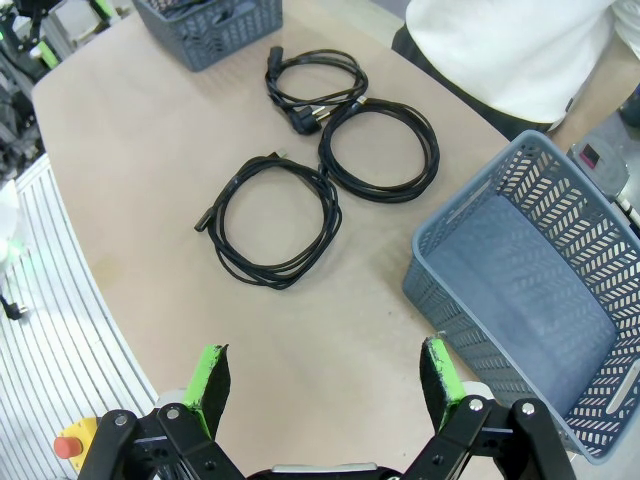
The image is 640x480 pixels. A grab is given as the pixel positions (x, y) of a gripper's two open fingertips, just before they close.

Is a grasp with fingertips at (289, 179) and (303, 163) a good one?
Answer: Yes

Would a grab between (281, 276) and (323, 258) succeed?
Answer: No

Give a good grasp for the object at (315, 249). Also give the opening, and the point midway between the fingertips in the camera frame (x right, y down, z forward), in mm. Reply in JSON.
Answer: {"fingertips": [[307, 238], [335, 255]], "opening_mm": 40, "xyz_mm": [1, -1, 430]}

